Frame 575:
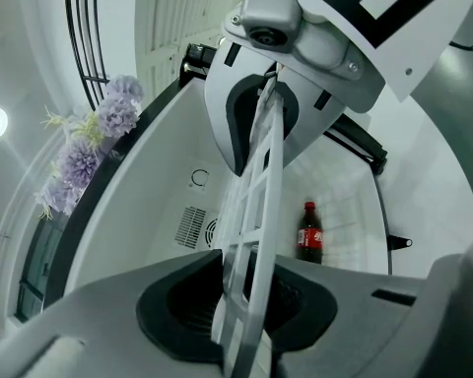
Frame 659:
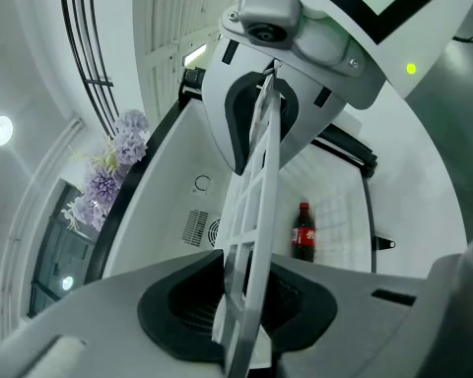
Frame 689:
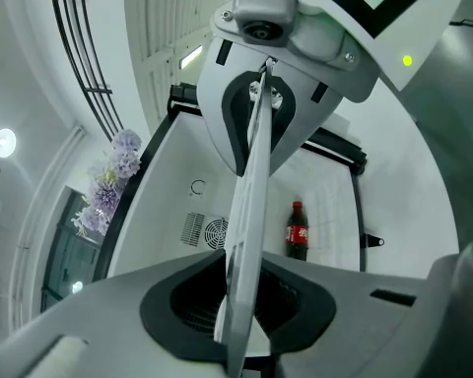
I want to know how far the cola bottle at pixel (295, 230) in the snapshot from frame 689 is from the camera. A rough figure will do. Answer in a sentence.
I'd estimate 0.39 meters.
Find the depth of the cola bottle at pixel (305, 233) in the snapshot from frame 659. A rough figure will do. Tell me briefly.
About 0.37 meters from the camera.
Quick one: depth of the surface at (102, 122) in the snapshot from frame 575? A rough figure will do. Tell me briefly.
Close to 0.11 meters.
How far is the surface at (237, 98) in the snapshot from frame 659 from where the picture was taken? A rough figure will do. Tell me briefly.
Maybe 0.10 meters.
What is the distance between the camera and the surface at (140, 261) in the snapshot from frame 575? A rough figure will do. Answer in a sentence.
It's 0.22 meters away.
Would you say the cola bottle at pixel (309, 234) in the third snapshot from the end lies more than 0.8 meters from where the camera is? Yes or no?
no
